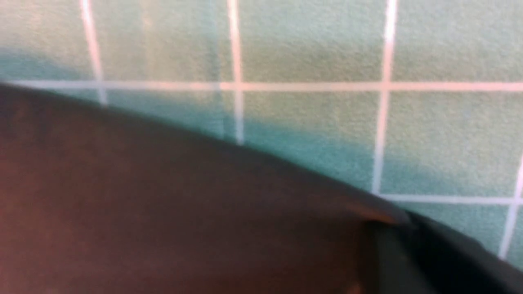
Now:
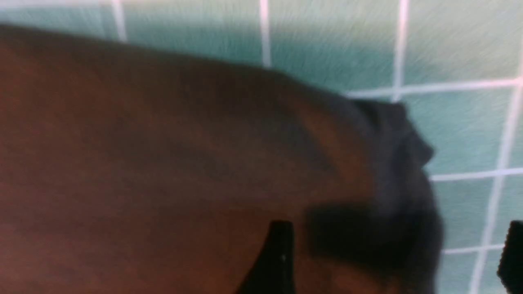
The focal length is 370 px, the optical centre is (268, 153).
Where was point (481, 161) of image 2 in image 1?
out of view
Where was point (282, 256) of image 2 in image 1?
on the gripper
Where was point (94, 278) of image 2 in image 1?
out of view
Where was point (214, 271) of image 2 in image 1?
out of view
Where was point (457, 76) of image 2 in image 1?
out of view
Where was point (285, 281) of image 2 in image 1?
on the gripper
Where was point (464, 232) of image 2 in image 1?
out of view
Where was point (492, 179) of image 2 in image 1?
out of view
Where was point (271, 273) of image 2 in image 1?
on the gripper
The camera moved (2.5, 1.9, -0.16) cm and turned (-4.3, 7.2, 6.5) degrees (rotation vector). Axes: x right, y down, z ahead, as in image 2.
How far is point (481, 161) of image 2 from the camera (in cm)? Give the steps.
Match in image 1: out of view, so can't triangulate
Depth ≈ 15.5 cm
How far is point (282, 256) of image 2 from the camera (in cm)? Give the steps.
Match in image 1: it moves with the camera, so can't triangulate
Depth ≈ 9.2 cm
